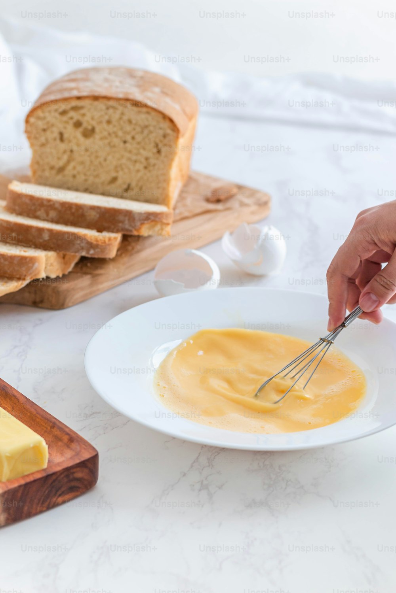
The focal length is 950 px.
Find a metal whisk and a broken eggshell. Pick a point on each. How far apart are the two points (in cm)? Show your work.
Metal whisk: pixel (311, 356), depth ≈ 56.9 cm
Broken eggshell: pixel (186, 272), depth ≈ 64.8 cm
Offset across the image ≈ 9.2 cm
Depth offset = 64.8 - 56.9 = 7.9 cm
Total distance = √(offset across the image² + depth offset²) = √(9.2² + 7.9²) = 12.1 cm
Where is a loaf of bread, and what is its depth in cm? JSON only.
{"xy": [113, 134], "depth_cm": 75.1}
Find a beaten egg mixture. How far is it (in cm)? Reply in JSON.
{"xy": [238, 375], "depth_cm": 55.2}
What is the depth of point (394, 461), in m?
0.521
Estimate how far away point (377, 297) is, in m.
0.564
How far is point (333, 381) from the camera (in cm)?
55.0
